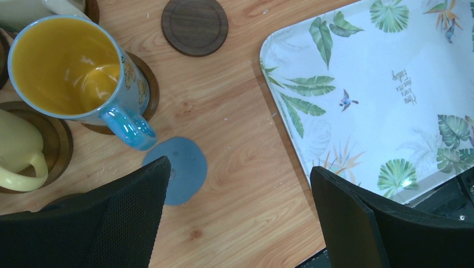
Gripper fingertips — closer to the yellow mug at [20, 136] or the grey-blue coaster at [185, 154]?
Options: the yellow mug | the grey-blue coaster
the grey-blue coaster

